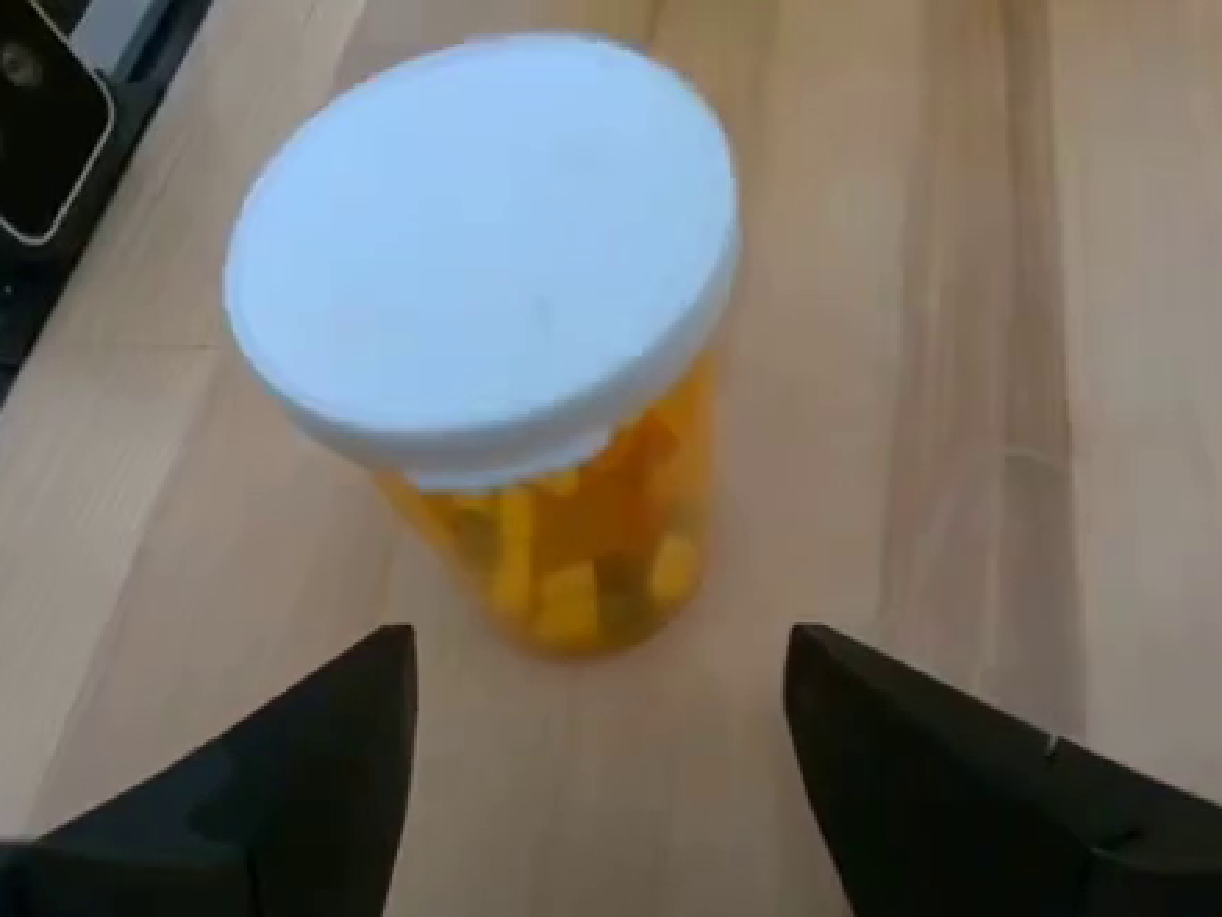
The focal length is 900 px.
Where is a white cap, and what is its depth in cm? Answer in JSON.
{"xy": [481, 268], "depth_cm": 7.4}
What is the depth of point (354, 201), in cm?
8.0
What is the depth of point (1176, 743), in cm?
10.3
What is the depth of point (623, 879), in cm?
11.0
